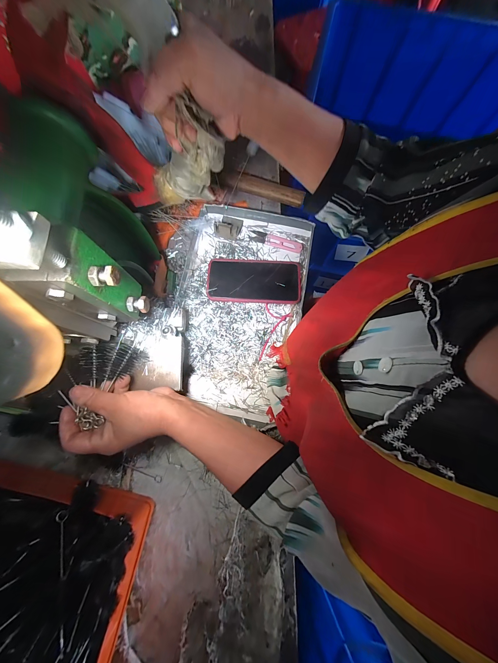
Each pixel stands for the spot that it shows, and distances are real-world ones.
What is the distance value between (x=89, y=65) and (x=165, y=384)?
1.997ft

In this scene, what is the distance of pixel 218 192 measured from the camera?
0.467 meters

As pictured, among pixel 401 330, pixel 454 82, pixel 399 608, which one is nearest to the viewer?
pixel 399 608

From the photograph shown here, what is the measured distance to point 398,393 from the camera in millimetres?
163

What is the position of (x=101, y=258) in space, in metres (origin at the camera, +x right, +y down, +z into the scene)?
(-0.113, -0.056, 0.183)

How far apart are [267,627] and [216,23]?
1.184m

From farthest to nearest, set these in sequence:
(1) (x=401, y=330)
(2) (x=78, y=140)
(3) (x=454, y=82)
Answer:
(3) (x=454, y=82) > (2) (x=78, y=140) > (1) (x=401, y=330)

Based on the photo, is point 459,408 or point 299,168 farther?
point 299,168

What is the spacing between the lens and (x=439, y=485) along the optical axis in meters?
0.129

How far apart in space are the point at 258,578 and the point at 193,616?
0.097m

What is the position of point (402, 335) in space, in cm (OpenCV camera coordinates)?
(11.3, 0.3, 17.6)

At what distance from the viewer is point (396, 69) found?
2.031 ft

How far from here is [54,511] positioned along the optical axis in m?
0.294

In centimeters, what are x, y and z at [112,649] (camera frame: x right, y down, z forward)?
(-17.5, 41.0, 30.9)

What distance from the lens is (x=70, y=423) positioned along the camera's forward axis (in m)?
0.262

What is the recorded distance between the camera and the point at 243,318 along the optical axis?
0.415 metres

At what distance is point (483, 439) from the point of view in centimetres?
11.8

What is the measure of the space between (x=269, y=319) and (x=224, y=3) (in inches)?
32.24

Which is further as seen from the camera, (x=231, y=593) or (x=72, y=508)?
(x=231, y=593)

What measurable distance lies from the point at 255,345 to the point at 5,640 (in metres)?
0.410

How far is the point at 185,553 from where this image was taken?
1.122ft

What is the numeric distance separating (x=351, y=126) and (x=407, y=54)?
62.8 cm

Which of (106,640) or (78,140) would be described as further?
(106,640)
